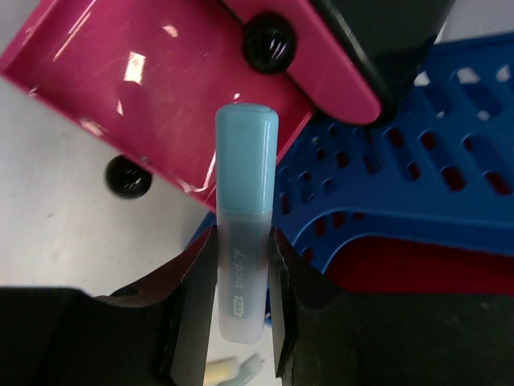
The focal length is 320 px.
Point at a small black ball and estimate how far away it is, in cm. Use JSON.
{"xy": [129, 178], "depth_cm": 19.9}
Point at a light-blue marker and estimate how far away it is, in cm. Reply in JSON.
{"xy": [246, 185], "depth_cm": 12.8}
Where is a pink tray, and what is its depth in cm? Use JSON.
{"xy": [145, 89], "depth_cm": 22.3}
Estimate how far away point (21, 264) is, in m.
0.250
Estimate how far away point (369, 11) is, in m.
0.153
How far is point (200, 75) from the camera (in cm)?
23.4
